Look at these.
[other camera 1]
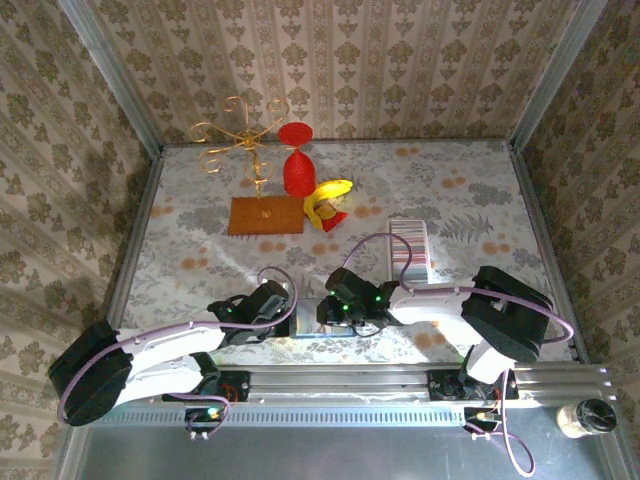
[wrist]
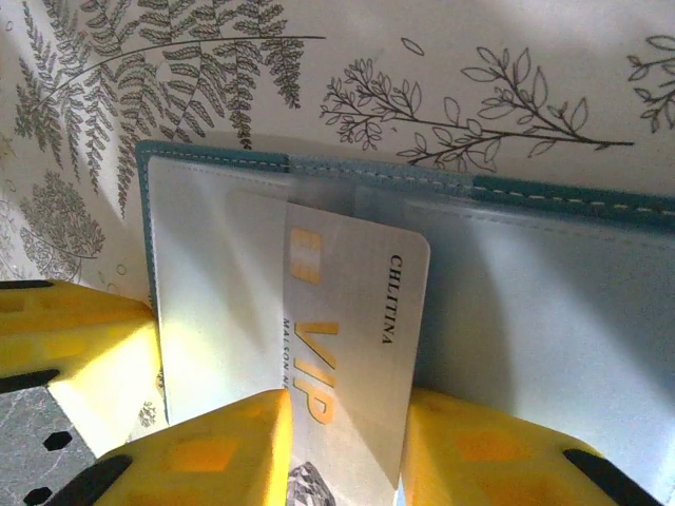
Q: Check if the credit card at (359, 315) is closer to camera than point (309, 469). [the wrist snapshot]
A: Yes.
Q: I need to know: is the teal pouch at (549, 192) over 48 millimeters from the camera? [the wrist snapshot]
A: Yes.
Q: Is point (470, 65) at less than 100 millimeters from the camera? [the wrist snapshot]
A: Yes.
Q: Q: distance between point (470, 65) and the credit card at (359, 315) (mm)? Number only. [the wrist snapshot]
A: 52
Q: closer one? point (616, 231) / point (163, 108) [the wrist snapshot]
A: point (616, 231)
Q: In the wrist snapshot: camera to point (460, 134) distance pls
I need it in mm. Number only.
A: 78
